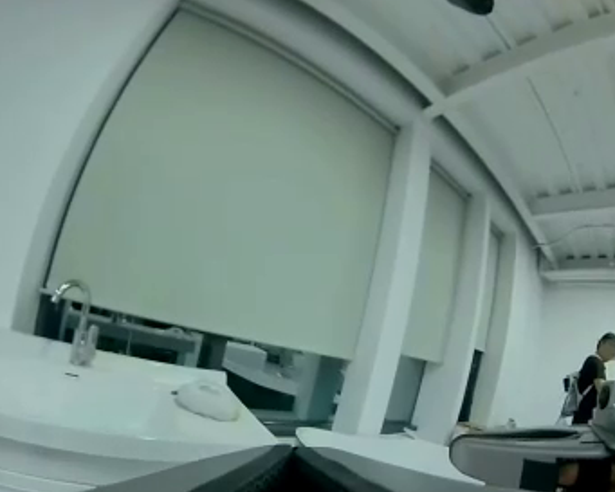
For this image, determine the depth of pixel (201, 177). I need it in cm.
It's roughly 116.7 cm from the lens.

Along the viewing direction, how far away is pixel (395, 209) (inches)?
66.7 in or so.

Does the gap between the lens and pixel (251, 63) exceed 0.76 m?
yes

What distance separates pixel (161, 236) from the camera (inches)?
It's 40.8 in away.

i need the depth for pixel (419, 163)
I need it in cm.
About 180.5 cm.

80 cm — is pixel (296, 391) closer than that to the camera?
no

